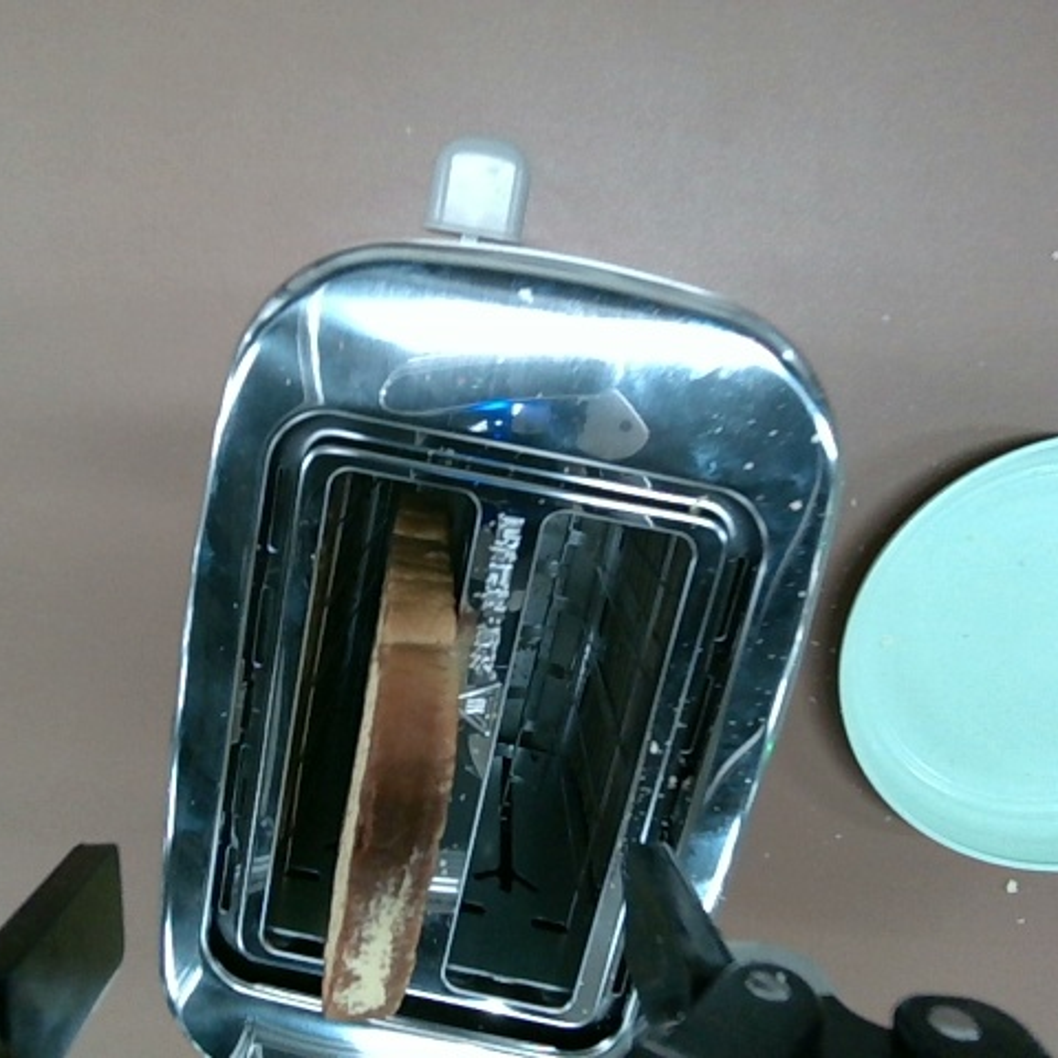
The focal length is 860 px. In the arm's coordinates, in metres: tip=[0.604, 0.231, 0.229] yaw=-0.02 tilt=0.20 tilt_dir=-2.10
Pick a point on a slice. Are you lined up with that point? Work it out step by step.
Slice: pixel (402, 781)
Spot straight below the gripper: (383, 834)
Offset right in the image ≈ 0.004 m
Offset up in the image ≈ 0.011 m
Image right, in the arm's axes = (cos(yaw), sin(yaw)) = (cos(-0.02), sin(-0.02)) = (1.000, -0.020)
Image up, in the arm's axes = (-sin(yaw), cos(yaw)) = (0.020, 1.000)
Move = offset right * image right + offset up * image up = 0.004 * (1.000, -0.020) + 0.011 * (0.020, 1.000) = (0.004, 0.011) m
New position = tip + move = (0.604, 0.231) + (0.004, 0.011) = (0.608, 0.242) m
Distance to move = sqrt(0.004^2 + 0.011^2) = 0.012 m
Lined up (within 0.02 m)? 0.012 < 0.02, so yes
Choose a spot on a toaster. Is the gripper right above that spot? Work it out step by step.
Toaster: pixel (616, 439)
Spot straight below the gripper: (383, 834)
Offset right in the image ≈ 0.049 m
Offset up in the image ≈ 0.073 m
Image right, in the arm's axes = (cos(yaw), sin(yaw)) = (cos(-0.02), sin(-0.02)) = (1.000, -0.020)
Image up, in the arm's axes = (-sin(yaw), cos(yaw)) = (0.020, 1.000)
Move = offset right * image right + offset up * image up = 0.049 * (1.000, -0.020) + 0.073 * (0.020, 1.000) = (0.050, 0.072) m
New position = tip + move = (0.604, 0.231) + (0.050, 0.072) = (0.654, 0.303) m
Distance to move = sqrt(0.050^2 + 0.072^2) = 0.088 m
Lined up (within 0.02 m)? 0.088 >= 0.02, so no
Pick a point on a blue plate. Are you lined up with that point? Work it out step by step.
Blue plate: pixel (984, 660)
Spot straight below the gripper: (383, 834)
Offset right in the image ≈ 0.236 m
Offset up in the image ≈ -0.053 m, ignoring height (the point only appears above the landing spot because of the viewpoint)
Image right, in the arm's axes = (cos(yaw), sin(yaw)) = (cos(-0.02), sin(-0.02)) = (1.000, -0.020)
Image up, in the arm's axes = (-sin(yaw), cos(yaw)) = (0.020, 1.000)
Move = offset right * image right + offset up * image up = 0.236 * (1.000, -0.020) + (-0.053) * (0.020, 1.000) = (0.235, -0.058) m
New position = tip + move = (0.604, 0.231) + (0.235, -0.058) = (0.839, 0.173) m
Distance to move = sqrt(0.235^2 + (-0.058)^2) = 0.242 m
Lined up (within 0.02 m)? 0.242 >= 0.02, so no
